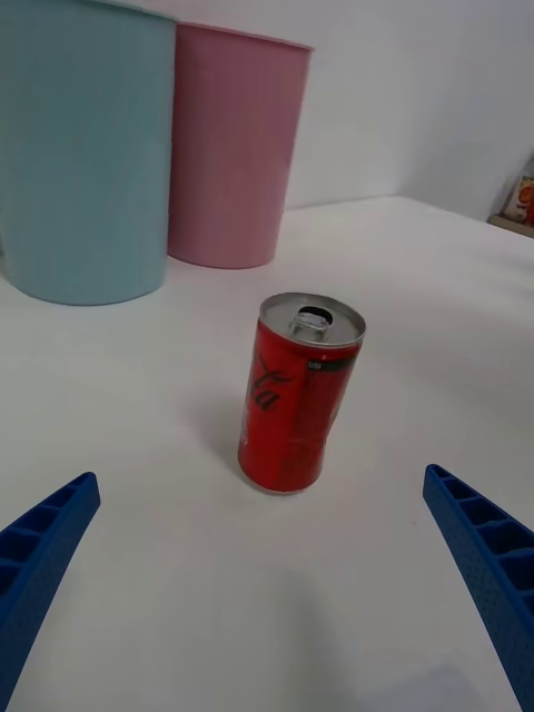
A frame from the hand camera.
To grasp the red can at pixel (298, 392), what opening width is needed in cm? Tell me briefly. Looks like 4.8 centimeters.
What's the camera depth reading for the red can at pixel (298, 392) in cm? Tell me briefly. I'd say 20.5 centimeters.
